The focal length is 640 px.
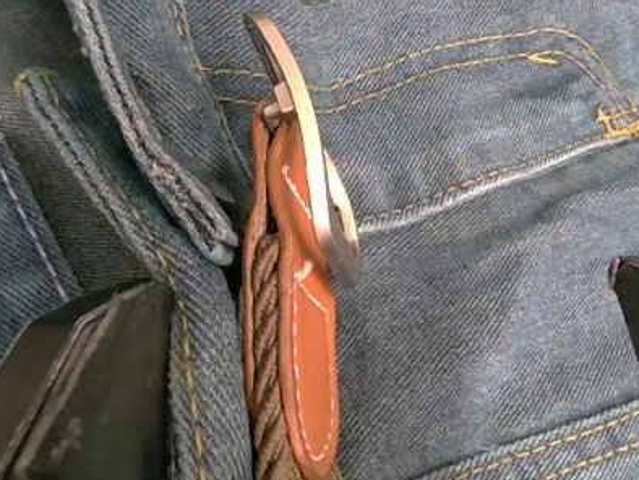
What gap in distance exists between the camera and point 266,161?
0.317ft

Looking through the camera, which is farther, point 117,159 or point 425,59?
point 425,59

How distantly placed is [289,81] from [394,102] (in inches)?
2.11

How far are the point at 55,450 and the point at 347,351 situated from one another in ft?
0.209

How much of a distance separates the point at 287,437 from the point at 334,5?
0.108 metres

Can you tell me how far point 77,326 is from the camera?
0.073 meters

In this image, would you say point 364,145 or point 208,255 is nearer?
point 208,255

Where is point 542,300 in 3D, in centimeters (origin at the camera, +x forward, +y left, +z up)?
(12.9, -4.6, -1.3)

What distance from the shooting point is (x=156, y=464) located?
3.14 inches

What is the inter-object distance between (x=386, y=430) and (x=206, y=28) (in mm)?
87

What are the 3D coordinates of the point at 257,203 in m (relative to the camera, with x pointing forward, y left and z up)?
(0.096, 0.009, 0.005)

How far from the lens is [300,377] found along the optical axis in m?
0.091

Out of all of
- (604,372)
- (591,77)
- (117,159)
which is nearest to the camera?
(117,159)

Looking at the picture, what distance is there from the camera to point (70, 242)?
0.108 m

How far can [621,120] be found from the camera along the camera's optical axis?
0.552 ft

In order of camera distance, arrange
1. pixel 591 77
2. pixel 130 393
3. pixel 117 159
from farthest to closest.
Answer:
pixel 591 77 > pixel 117 159 > pixel 130 393

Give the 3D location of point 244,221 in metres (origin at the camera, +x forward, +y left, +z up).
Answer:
(0.101, 0.012, 0.003)

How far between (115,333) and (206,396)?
0.73 inches

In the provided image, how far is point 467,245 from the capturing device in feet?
0.439

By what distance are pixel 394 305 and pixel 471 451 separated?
3.0 cm

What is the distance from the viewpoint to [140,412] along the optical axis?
7.7 cm

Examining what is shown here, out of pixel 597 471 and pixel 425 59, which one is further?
pixel 425 59

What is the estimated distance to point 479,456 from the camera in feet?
0.361
